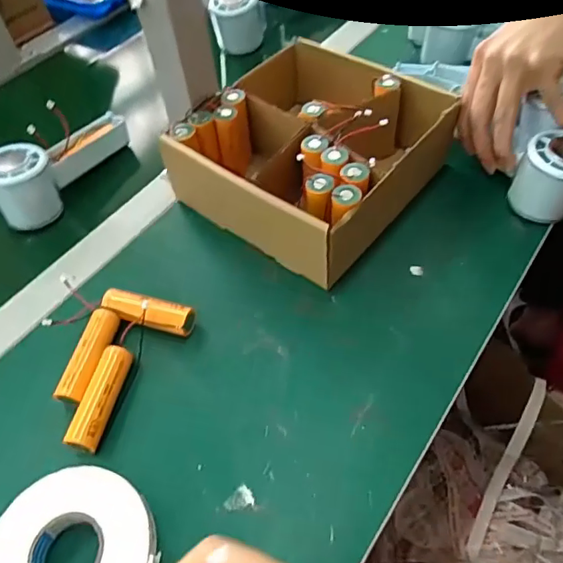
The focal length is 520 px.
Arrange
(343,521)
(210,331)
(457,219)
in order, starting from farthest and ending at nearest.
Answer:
(457,219)
(210,331)
(343,521)

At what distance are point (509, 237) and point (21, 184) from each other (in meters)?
0.433

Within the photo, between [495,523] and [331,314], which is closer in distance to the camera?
[331,314]

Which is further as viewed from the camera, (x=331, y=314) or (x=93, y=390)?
(x=331, y=314)

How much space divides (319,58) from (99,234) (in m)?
0.266

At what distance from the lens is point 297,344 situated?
1.279ft

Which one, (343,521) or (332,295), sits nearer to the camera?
(343,521)

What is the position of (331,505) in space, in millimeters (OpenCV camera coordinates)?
(31, 139, 321)

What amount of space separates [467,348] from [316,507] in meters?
0.157

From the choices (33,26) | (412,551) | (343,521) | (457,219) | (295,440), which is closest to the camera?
(343,521)

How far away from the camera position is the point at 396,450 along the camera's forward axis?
1.107 feet

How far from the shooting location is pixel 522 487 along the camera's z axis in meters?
0.797

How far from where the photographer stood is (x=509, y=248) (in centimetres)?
43.7

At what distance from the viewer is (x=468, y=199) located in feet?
1.546

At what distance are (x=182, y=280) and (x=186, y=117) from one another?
14.4 cm

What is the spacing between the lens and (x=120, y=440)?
355 mm

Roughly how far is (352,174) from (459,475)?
59.7 centimetres

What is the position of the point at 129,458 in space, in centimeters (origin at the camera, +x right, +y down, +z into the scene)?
(-10.2, 11.9, 34.5)

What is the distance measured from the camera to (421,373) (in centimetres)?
36.9

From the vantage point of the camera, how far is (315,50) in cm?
49.9

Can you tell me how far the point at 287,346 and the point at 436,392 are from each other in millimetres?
111

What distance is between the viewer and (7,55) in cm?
64.3

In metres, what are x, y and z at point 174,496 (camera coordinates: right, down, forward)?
(-0.068, 0.137, 0.327)
